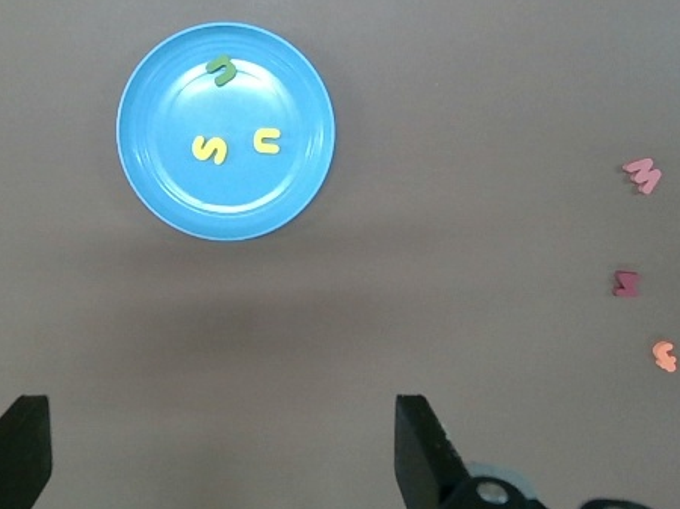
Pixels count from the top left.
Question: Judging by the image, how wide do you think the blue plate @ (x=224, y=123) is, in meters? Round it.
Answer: 0.20 meters

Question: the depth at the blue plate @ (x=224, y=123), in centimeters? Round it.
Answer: 55 centimeters

